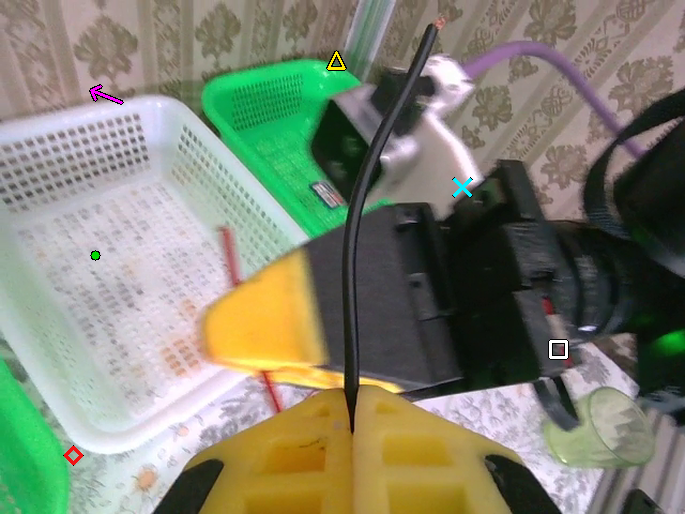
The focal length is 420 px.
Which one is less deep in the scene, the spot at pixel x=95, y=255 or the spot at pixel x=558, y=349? The spot at pixel x=558, y=349
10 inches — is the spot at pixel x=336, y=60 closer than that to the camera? No
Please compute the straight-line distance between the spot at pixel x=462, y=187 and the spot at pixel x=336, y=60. 26.5 inches
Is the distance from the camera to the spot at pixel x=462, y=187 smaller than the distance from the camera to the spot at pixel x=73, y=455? Yes
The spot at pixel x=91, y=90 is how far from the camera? 18.5 inches
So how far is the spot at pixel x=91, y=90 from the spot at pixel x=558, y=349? 21.4 inches
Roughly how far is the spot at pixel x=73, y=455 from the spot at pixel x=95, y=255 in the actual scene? 8.3 inches
